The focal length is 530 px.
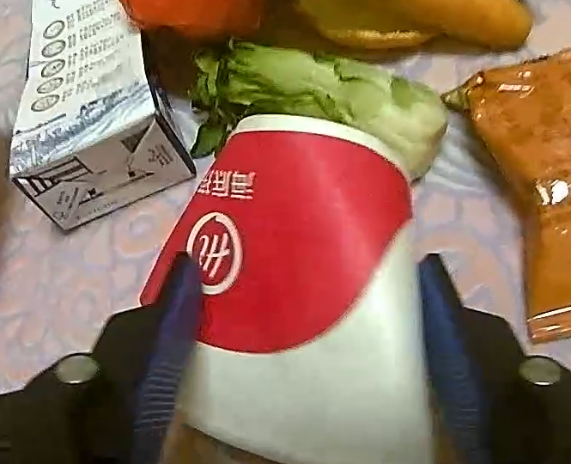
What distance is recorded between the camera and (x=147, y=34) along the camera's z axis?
18.7 centimetres

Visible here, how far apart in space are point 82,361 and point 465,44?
6.67 inches

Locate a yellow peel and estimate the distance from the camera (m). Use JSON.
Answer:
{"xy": [416, 5], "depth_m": 0.168}

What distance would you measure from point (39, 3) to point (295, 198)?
0.184 metres

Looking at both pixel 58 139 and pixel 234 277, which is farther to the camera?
pixel 58 139

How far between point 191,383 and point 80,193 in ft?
0.281

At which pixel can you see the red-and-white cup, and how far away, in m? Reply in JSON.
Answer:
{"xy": [313, 289], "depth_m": 0.106}

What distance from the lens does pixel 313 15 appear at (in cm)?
18.7

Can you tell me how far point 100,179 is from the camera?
0.166 metres

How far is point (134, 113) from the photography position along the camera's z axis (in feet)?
0.493

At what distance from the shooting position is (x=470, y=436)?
7.8cm

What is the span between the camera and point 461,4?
6.44 inches

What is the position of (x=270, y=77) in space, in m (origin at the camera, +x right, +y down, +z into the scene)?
(-0.005, -0.050, 0.167)

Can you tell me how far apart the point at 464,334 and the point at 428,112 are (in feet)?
0.257

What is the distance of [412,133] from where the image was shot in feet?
0.484

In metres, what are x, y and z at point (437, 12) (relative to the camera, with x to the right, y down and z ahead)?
(0.053, -0.075, 0.167)

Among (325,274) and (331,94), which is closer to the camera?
(325,274)

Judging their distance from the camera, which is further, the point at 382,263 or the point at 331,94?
the point at 331,94

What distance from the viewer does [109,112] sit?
153 millimetres
